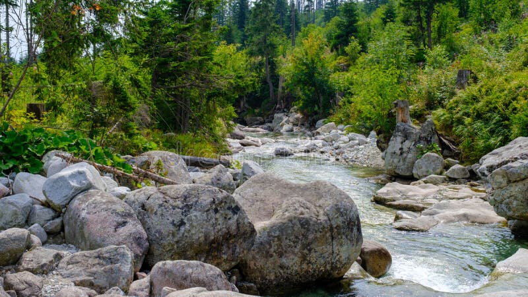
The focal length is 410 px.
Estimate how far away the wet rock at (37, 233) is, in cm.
483.2
